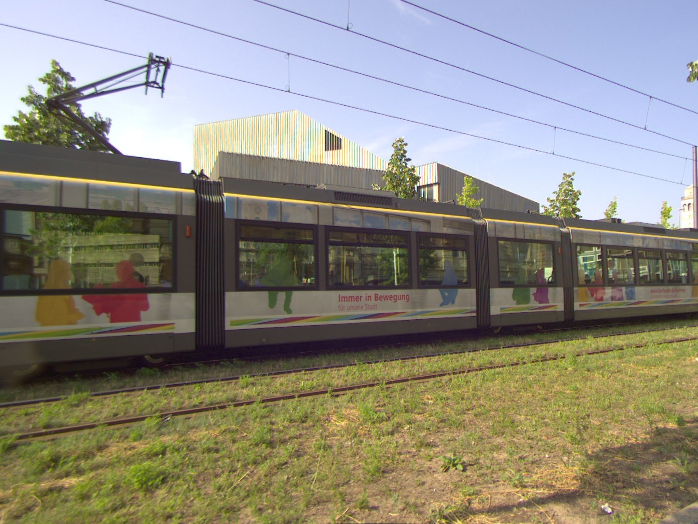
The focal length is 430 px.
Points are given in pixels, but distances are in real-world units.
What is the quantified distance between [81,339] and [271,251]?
3308 mm

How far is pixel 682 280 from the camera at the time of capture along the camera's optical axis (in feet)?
50.5

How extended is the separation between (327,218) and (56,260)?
181 inches

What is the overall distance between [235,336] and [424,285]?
14.4 feet

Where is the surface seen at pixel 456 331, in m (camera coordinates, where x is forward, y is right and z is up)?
(11.65, 2.95, -1.84)

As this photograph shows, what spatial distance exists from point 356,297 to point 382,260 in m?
3.29

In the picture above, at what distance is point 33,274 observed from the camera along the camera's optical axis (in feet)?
21.9

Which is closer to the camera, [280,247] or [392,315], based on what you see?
[280,247]

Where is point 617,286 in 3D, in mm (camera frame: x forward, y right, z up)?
(13503, 8759, -763)

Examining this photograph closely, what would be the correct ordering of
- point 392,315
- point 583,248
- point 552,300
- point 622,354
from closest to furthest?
point 622,354 → point 392,315 → point 552,300 → point 583,248

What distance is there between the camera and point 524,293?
451 inches

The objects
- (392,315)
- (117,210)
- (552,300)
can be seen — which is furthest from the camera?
(552,300)

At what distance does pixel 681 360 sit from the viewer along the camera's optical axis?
7.24 metres

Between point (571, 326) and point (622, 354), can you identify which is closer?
point (622, 354)

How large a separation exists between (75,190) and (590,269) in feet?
43.3

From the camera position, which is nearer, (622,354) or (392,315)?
(622,354)

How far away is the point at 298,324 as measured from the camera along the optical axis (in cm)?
841

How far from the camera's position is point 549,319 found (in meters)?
12.2

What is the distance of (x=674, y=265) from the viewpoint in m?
15.2

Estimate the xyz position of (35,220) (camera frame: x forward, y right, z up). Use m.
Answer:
(6.74, -4.67, 0.60)

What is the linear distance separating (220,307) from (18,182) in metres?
3.37

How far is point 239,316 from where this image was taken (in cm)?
793

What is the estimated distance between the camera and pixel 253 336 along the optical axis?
8.05 m
